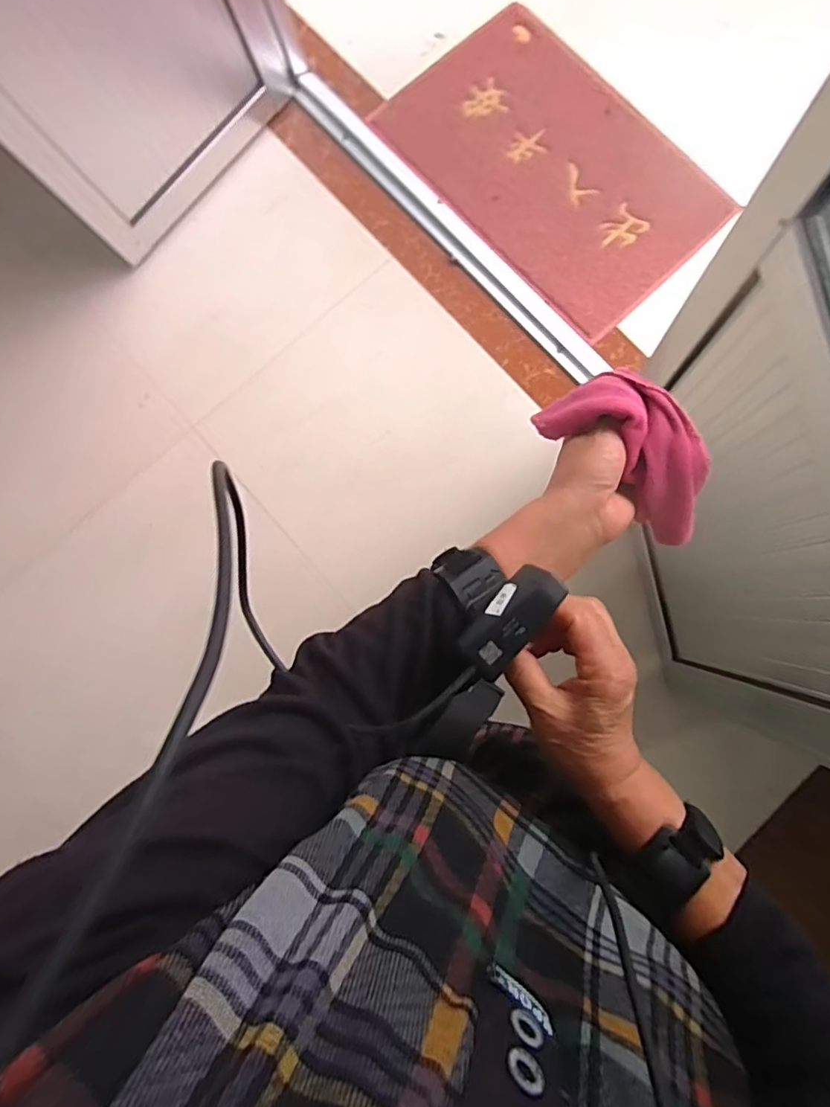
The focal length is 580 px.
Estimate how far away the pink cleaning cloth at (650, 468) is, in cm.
42.8
